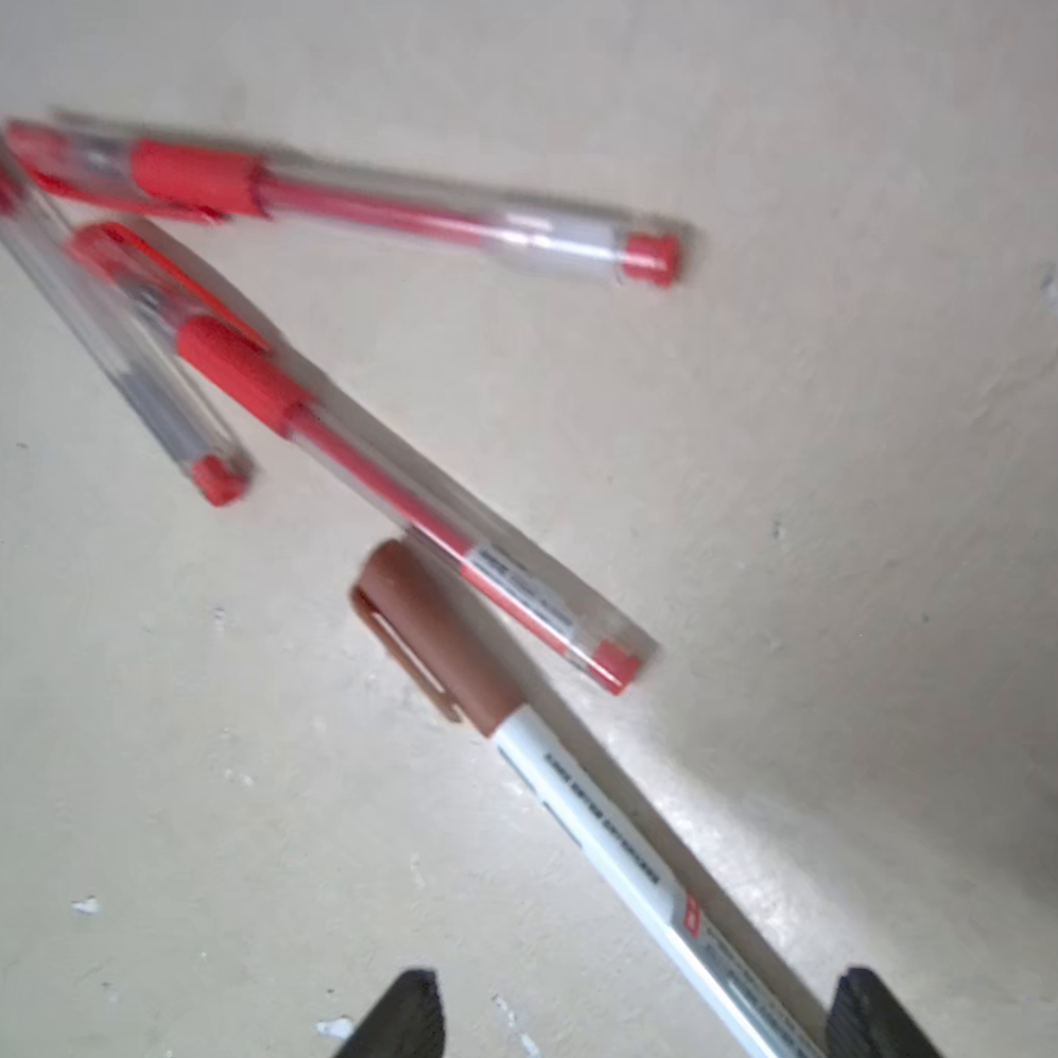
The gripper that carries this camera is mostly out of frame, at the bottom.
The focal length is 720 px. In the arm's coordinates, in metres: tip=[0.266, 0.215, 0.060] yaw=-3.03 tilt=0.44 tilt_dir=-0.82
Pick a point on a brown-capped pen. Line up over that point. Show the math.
Brown-capped pen: pixel (589, 821)
Spot straight below the gripper: (708, 856)
Offset right in the image: about -0.024 m
Offset up in the image: about 0.006 m
Image right, in the arm's axes = (cos(yaw), sin(yaw)) = (cos(-3.03), sin(-3.03)) = (-0.994, -0.111)
Image up, in the arm's axes = (-sin(yaw), cos(yaw)) = (0.111, -0.994)
Move = offset right * image right + offset up * image up = -0.024 * (-0.994, -0.111) + 0.006 * (0.111, -0.994) = (0.025, -0.003) m
Target = tip + move = (0.266, 0.215) + (0.025, -0.003) = (0.291, 0.212) m
Distance to move = sqrt(0.025^2 + (-0.003)^2) = 0.025 m
Lined up already (within 0.02 m)? 0.025 >= 0.02, so no
